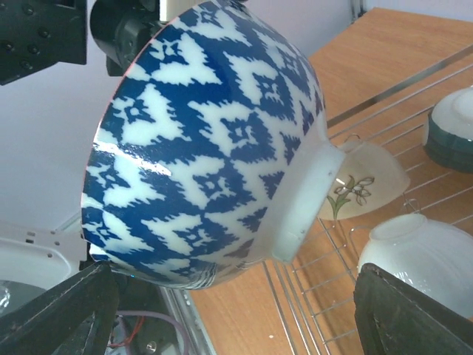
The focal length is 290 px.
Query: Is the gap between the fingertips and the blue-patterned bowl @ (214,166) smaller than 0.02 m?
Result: Nope.
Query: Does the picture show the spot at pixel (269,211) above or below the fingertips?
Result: Above.
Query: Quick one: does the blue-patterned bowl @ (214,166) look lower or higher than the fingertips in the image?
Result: Higher.
